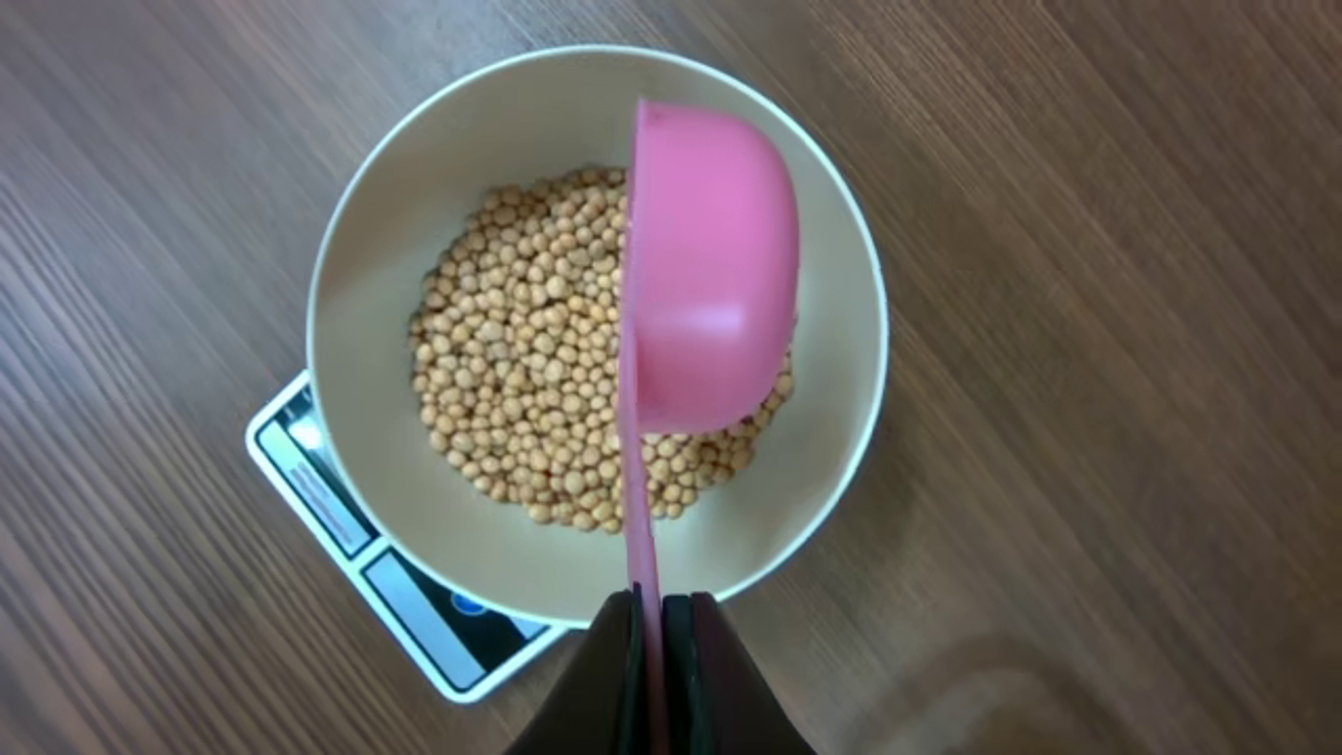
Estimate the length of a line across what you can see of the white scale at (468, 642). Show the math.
Actual span ≈ 15.2 cm
Edges: (256, 416), (513, 672)
Apparent span = sqrt((513 - 256)^2 + (672 - 416)^2) = 363 px
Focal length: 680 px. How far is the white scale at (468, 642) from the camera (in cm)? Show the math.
Depth = focal length * actual span / apparent span = 680 * 15.2 / 363 = 28.5 cm
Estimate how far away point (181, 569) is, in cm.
30.0
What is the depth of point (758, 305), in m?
0.120
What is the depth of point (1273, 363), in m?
0.292
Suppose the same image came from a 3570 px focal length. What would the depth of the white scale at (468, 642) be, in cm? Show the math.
Depth = focal length * actual span / apparent span = 3570 * 15.2 / 363 = 149.5 cm
